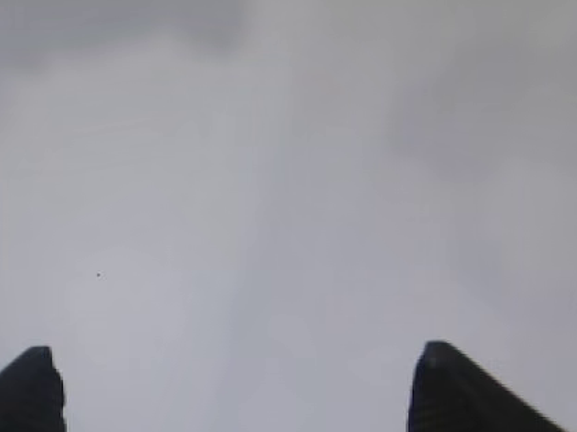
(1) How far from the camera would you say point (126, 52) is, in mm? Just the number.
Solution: 255
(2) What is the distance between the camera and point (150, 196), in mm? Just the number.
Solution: 268
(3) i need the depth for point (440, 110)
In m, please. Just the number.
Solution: 0.298
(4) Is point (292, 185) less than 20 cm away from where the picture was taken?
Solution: no
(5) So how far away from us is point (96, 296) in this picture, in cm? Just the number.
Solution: 27.0
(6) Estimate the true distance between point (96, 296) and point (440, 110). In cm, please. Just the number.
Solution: 16.7
